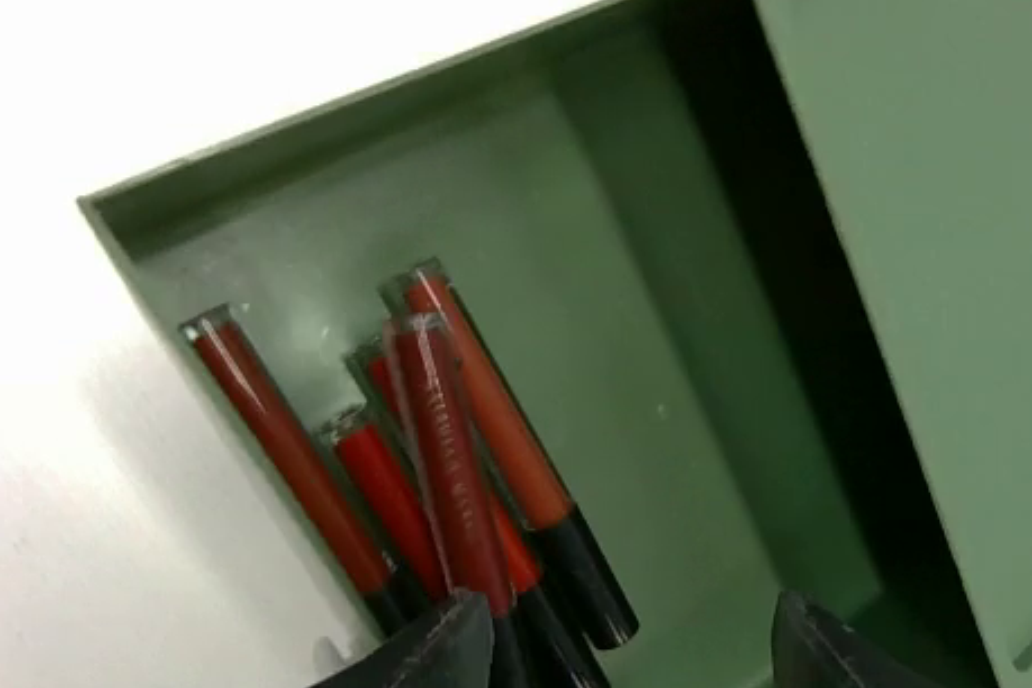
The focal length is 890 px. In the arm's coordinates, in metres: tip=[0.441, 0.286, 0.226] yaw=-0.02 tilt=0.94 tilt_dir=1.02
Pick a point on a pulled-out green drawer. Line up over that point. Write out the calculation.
Pulled-out green drawer: pixel (657, 374)
Going straight down, the gripper lands at: (501, 562)
Offset right in the picture ≈ 0.056 m
Offset up in the picture ≈ 0.041 m
Picture right, in the arm's axes = (cos(yaw), sin(yaw)) = (cos(-0.02), sin(-0.02)) = (1.000, -0.020)
Picture up, in the arm's axes = (-sin(yaw), cos(yaw)) = (0.020, 1.000)
Move = offset right × picture right + offset up × picture up = 0.056 × (1.000, -0.020) + 0.041 × (0.020, 1.000) = (0.057, 0.040) m
Goal = tip + move = (0.441, 0.286) + (0.057, 0.040) = (0.498, 0.326) m
Distance to move = √(0.057² + 0.040²) = 0.070 m
Already lined up (within 0.02 m)? 0.070 ≥ 0.02, so no
